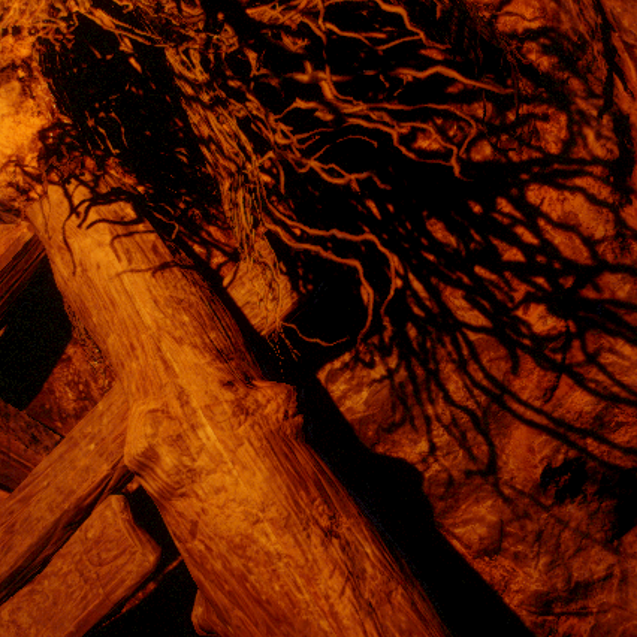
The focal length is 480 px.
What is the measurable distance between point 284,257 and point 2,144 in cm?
86

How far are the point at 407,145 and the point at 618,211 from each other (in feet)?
1.91

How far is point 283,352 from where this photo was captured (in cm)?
148

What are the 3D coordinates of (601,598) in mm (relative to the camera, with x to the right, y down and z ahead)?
(736, 730, 1154)

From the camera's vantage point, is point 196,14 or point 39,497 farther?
point 39,497

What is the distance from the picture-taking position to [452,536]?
4.16 feet

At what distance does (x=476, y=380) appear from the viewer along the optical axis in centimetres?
138

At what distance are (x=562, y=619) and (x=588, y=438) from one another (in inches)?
18.8

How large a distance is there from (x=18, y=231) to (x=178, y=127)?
61 centimetres

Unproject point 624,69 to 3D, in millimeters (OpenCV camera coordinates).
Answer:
(818, -655, 1318)

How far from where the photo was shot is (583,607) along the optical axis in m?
1.16

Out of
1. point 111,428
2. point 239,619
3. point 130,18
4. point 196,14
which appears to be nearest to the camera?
point 239,619

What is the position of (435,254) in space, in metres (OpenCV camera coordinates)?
(0.36, -0.19, 1.49)

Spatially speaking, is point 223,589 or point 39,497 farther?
point 39,497

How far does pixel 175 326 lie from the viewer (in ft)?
3.71

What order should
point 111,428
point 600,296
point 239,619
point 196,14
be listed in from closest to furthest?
point 239,619 < point 196,14 < point 600,296 < point 111,428

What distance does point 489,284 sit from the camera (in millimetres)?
1404

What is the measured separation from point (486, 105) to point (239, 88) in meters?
0.71

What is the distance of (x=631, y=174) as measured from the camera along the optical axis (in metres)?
1.25

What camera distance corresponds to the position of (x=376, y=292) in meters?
1.55

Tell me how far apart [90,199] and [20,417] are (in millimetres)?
878

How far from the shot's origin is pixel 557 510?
4.07 feet

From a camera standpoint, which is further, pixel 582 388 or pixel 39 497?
pixel 39 497
